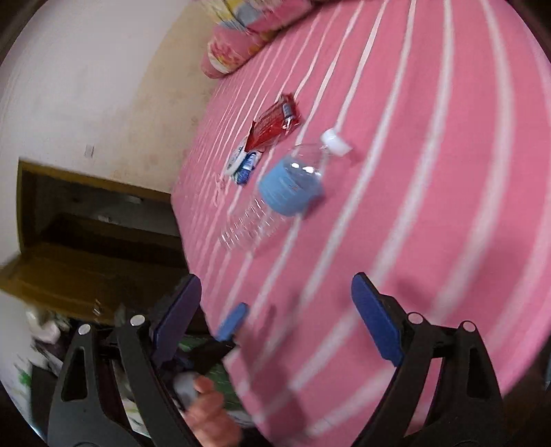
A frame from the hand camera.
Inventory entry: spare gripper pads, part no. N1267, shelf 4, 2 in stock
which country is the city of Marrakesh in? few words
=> Morocco
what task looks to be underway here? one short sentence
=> It looks like the gripper is moving in to pick up one of the items lying on the striped cloth.
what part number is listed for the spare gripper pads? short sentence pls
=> The spare gripper pads are listed as part number N1267.
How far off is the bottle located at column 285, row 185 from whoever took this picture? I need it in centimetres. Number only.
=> 22.2
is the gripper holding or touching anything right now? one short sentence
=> No, the gripper's jaws are open and empty.
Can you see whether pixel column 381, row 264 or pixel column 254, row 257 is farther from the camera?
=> pixel column 254, row 257
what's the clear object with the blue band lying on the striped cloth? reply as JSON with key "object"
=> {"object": "plastic bottle"}
